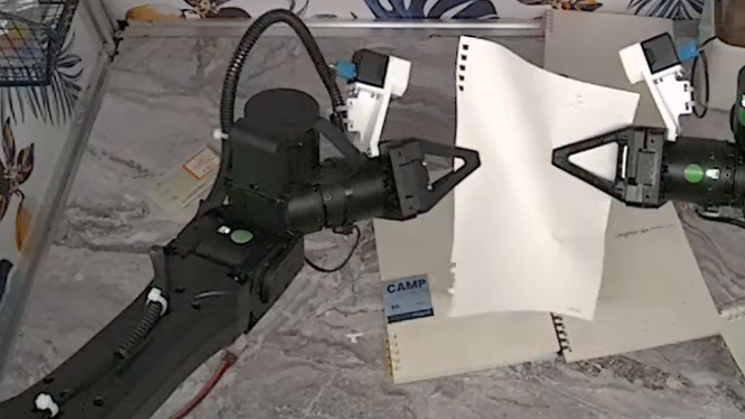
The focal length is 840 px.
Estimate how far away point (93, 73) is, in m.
1.248
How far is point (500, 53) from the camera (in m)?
0.761
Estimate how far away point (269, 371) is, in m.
0.914
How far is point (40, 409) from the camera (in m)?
0.458
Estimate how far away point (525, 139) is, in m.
0.772
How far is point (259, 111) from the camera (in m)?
0.632
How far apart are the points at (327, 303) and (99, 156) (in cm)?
38.9
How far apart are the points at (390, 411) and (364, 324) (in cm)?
10.3
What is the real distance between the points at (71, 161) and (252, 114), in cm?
64.3
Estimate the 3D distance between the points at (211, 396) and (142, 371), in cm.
42.9
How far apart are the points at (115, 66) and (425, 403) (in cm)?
68.8
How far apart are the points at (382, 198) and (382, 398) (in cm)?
30.5
